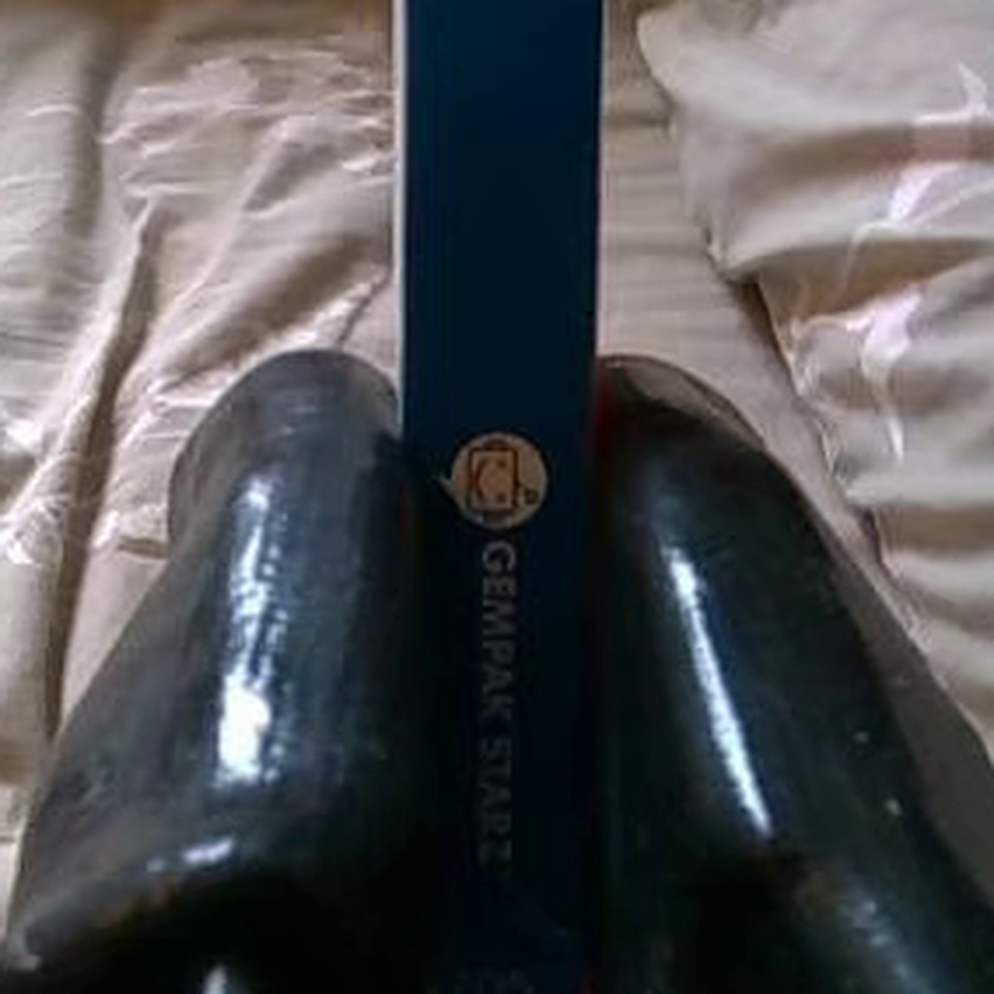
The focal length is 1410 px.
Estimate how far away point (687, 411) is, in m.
0.079
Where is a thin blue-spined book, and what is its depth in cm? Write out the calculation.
Location: (502, 222)
Edges: (400, 379), (589, 379)
Apparent size = 589 - 400 = 189 px
Real size: about 1.0 cm
Distance = focal length * real size / apparent size = 1410 * 1.0 / 189 = 7.5 cm
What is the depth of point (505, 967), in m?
0.081
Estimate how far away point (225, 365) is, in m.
0.495
